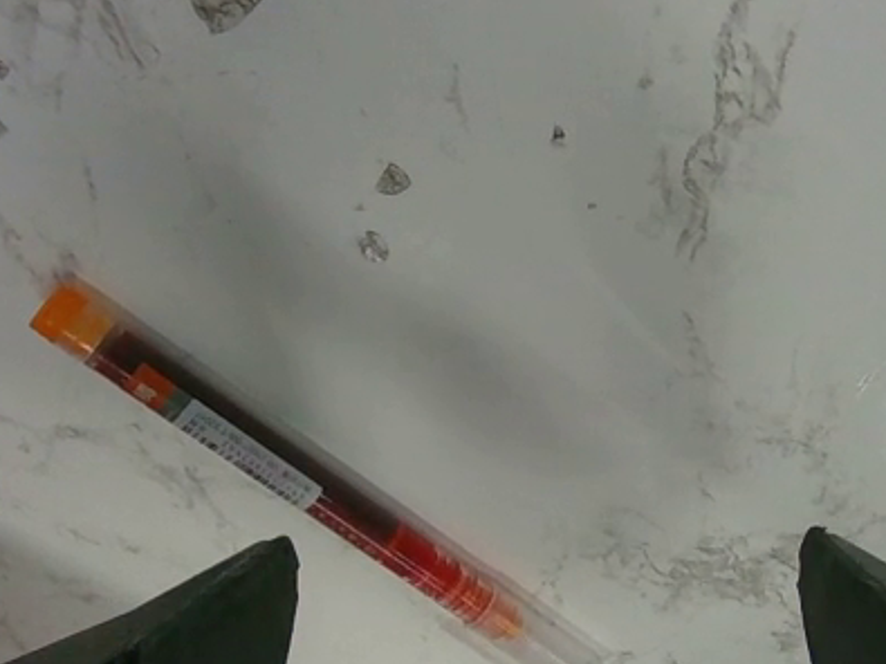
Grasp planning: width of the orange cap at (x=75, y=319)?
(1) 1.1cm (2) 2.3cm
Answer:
(1)
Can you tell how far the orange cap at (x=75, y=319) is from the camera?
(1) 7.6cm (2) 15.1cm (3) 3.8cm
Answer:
(2)
